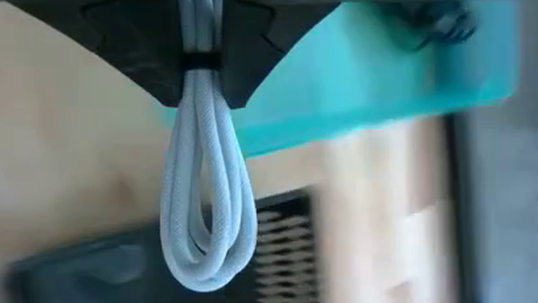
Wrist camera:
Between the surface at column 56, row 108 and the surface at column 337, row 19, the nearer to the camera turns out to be the surface at column 56, row 108.
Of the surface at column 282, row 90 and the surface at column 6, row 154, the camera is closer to the surface at column 6, row 154.
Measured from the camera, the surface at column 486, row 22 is 320 millimeters away.
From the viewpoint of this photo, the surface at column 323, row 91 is 295 millimeters away.
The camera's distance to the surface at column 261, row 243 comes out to 260 millimeters.
